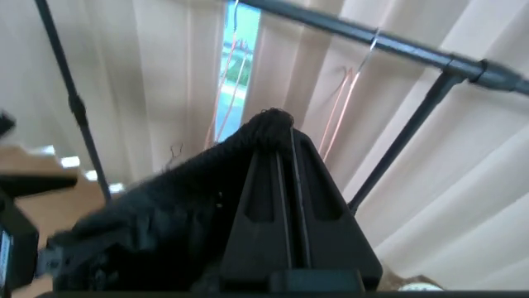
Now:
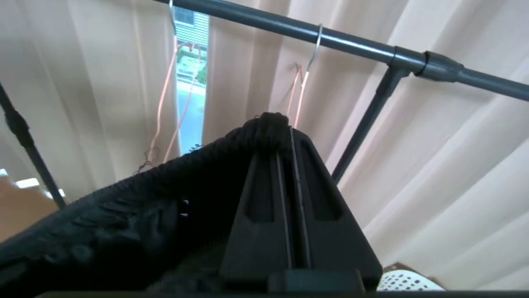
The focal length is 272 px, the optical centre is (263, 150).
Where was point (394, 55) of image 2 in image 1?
[450, 61]
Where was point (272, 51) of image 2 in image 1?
[318, 53]
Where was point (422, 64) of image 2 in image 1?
[479, 71]
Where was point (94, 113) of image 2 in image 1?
[140, 102]
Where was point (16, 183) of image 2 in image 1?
[61, 161]
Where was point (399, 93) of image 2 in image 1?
[445, 101]
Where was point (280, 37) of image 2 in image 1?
[328, 40]
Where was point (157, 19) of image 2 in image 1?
[210, 17]
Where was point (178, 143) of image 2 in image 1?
[213, 137]
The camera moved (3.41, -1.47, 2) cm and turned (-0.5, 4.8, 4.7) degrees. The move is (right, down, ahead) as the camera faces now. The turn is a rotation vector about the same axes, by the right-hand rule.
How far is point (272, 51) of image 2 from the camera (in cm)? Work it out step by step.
Match in image 1: (318, 53)
Lens distortion: small
Without the rotation = (318, 53) rotated by (0.5, -4.8, -4.7) degrees = (287, 48)
Disparity in x = 287 - 272 = 15 px
Pixels from centre = 287 - 263 = 24 px
Depth = (focal length * move right - pixels from centre * move ahead) / disparity = (272 * 3.41 - 24 * 2) / 15 = (927.52 - 48) / 15 = 879.52 / 15 = 58.6 cm
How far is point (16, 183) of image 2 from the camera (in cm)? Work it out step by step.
Match in image 1: (61, 161)
Lens distortion: small
Without the rotation = (61, 161) rotated by (0.5, -4.8, -4.7) degrees = (25, 178)
Disparity in x = 25 - 16 = 9 px, too small to triangulate
Estimated depth: about 140.5 cm
